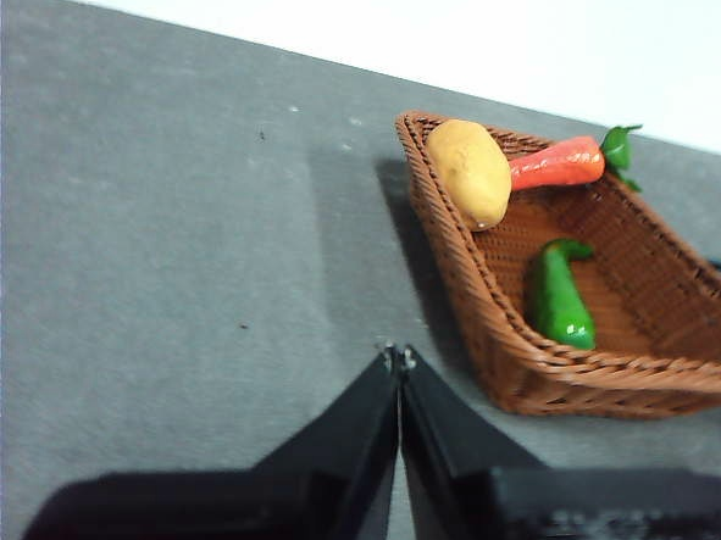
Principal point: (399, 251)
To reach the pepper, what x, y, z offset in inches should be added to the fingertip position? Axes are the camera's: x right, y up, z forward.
(3.8, 0.0, 7.7)
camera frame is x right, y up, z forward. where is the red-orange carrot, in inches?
(5.1, 2.8, 17.9)
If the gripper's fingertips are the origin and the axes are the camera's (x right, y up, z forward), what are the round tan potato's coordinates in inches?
(2.0, 3.2, 10.0)
